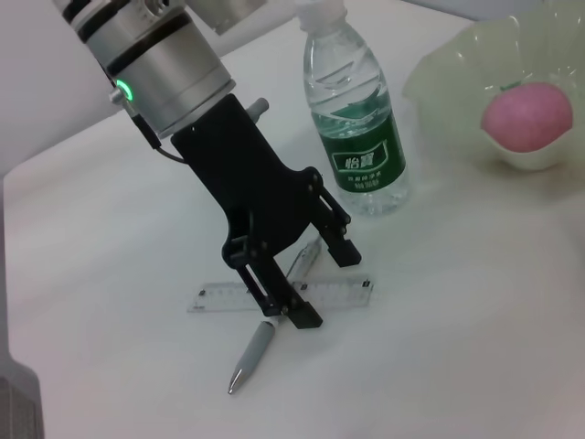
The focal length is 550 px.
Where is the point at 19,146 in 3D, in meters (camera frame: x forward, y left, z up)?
(0.783, 0.391, 0.104)

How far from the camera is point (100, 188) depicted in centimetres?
65.3

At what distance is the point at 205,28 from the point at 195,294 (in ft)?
1.691

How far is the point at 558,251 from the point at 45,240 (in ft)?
1.646

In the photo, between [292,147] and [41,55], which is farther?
[41,55]

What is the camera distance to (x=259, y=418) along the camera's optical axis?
0.349 metres

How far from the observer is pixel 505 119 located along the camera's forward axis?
0.414m

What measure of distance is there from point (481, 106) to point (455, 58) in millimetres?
50

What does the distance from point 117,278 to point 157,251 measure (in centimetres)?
4.2

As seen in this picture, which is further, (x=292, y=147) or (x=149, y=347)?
(x=292, y=147)

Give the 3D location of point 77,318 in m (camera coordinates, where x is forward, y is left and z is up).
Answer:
(0.484, 0.192, -0.085)

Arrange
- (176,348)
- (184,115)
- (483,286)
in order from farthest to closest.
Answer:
(176,348), (483,286), (184,115)

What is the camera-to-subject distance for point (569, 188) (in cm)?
40.8

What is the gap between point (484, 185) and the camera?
1.446 feet

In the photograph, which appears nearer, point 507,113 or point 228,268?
point 507,113

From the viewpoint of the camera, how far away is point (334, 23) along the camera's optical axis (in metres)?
0.365

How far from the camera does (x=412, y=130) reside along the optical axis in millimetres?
532

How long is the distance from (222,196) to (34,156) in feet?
1.848

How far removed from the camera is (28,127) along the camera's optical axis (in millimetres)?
781

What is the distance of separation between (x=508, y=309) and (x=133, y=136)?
0.544m

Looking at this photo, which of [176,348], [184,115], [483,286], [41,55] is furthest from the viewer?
[41,55]

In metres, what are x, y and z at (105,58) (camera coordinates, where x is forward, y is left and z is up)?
(0.301, 0.104, 0.087)

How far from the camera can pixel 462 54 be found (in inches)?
20.52
